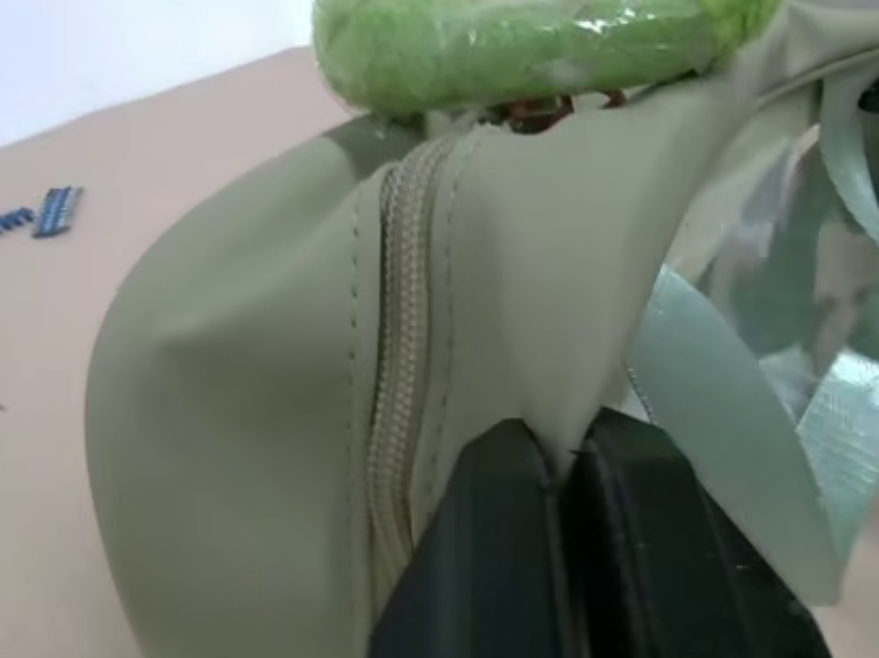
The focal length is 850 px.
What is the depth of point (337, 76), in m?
0.15
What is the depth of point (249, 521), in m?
0.12
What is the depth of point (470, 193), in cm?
11.0
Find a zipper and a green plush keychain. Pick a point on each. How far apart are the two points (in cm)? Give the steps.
Zipper: pixel (410, 185), depth ≈ 11.5 cm
Green plush keychain: pixel (410, 39), depth ≈ 13.6 cm
Offset across the image ≈ 2.9 cm
Depth offset = 13.6 - 11.5 = 2.1 cm
Straight-line distance = √(offset across the image² + depth offset²) = √(2.9² + 2.1²) = 3.6 cm
